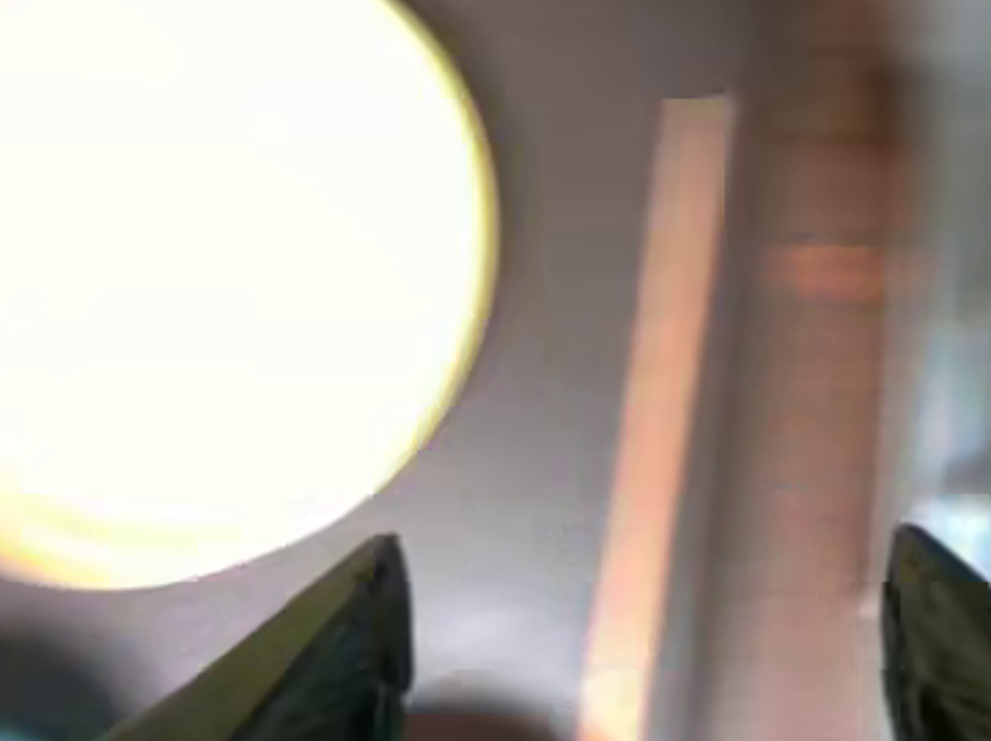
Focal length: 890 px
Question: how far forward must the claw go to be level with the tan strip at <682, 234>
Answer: approx. 17.2 centimeters

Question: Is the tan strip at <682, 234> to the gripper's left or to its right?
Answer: right

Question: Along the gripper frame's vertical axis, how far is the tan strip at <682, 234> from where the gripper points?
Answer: down: 2.5 centimeters

